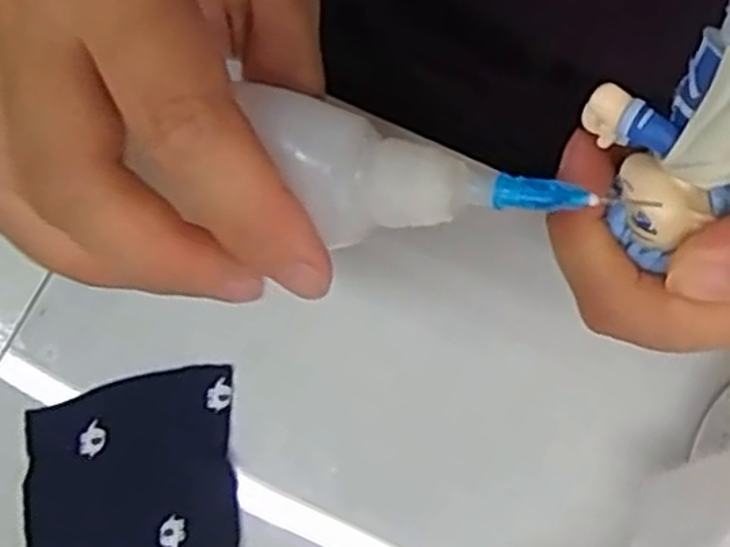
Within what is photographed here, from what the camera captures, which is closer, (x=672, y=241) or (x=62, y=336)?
(x=672, y=241)

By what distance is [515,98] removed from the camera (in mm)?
337

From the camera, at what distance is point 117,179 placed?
0.166 meters

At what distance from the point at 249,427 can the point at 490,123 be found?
0.469 ft

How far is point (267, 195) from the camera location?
0.534 feet

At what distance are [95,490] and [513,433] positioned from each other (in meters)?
0.125

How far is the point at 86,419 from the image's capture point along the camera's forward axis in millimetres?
289

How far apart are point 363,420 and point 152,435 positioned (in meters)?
0.064

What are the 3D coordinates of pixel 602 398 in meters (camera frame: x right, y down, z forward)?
(0.069, 0.035, 0.262)

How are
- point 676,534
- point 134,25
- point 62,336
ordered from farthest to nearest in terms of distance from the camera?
point 62,336 → point 676,534 → point 134,25

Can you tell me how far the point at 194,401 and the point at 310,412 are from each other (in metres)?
0.035

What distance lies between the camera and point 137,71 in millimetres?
157

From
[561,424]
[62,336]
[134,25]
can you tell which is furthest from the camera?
[62,336]

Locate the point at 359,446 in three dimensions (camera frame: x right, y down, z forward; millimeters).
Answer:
(-1, 51, 283)

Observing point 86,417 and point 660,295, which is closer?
point 660,295

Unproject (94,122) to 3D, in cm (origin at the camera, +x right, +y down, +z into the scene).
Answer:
(-4.9, -2.8, 16.7)

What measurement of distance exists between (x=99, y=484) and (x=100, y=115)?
0.152 metres

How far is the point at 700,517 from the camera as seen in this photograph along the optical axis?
225 millimetres

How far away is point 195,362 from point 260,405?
2.4 cm

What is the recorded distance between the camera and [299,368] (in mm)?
290

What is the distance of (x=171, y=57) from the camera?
0.513ft

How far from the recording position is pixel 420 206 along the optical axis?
168mm

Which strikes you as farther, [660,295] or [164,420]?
[164,420]
